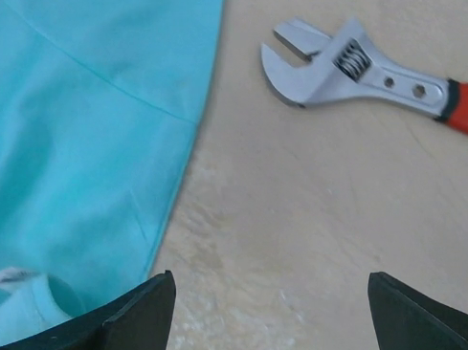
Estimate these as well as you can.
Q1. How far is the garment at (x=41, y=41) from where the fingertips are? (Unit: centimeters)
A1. Approximately 21.1 centimeters.

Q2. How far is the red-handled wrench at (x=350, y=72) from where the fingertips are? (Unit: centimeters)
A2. Approximately 16.2 centimeters.

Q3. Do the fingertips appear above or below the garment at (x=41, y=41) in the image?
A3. Below.

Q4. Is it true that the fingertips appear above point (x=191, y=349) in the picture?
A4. Yes.

